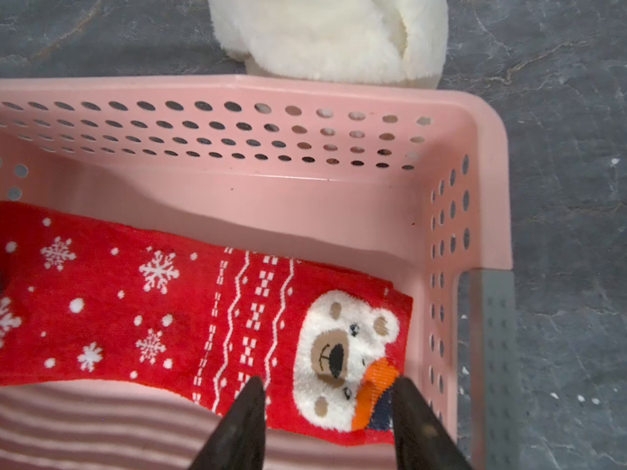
(1) Lateral offset direction of the snowflake sock relative to the TCP: left or right?
Solution: Left
(2) Distance of the snowflake sock from the lens?
Solution: 0.178m
